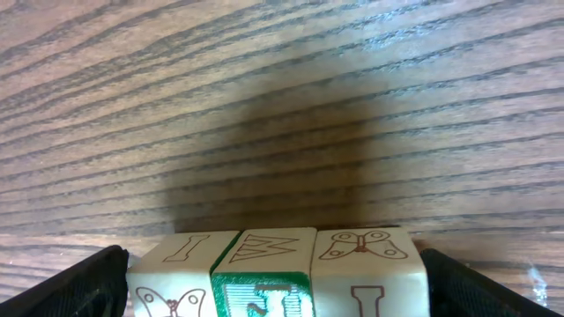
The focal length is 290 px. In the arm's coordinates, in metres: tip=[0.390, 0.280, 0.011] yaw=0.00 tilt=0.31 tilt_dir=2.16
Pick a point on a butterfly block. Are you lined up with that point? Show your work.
Butterfly block: at (368, 273)
Where the gripper would land: (278, 262)
Offset right in the picture ~ 0.027 m
Offset up in the picture ~ 0.009 m (measured parallel to the ground, though from here the point appears below the landing spot)
Picture right, in the arm's axes = (cos(yaw), sin(yaw)) = (cos(0.00), sin(0.00)) = (1.000, 0.000)
Picture up, in the arm's axes = (-sin(yaw), cos(yaw)) = (0.000, 1.000)
Move = offset right * picture right + offset up * picture up = 0.027 * (1.000, 0.000) + 0.009 * (0.000, 1.000) = (0.027, 0.009) m
Goal = tip + move = (0.390, 0.280) + (0.027, 0.009) = (0.417, 0.289) m
Distance to move = sqrt(0.027**2 + 0.009**2) = 0.028 m
Lined up (within 0.02 m)? 0.028 >= 0.02, so no
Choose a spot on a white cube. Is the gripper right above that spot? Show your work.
White cube: at (169, 281)
Where the gripper would land: (278, 262)
Offset right in the picture ~ -0.029 m
Offset up in the picture ~ 0.001 m
Picture right, in the arm's axes = (cos(yaw), sin(yaw)) = (cos(0.00), sin(0.00)) = (1.000, 0.000)
Picture up, in the arm's axes = (-sin(yaw), cos(yaw)) = (0.000, 1.000)
Move = offset right * picture right + offset up * picture up = -0.029 * (1.000, 0.000) + 0.001 * (0.000, 1.000) = (-0.029, 0.001) m
Goal = tip + move = (0.390, 0.280) + (-0.029, 0.001) = (0.361, 0.281) m
Distance to move = sqrt((-0.029)**2 + 0.001**2) = 0.029 m
Lined up (within 0.02 m)? 0.029 >= 0.02, so no
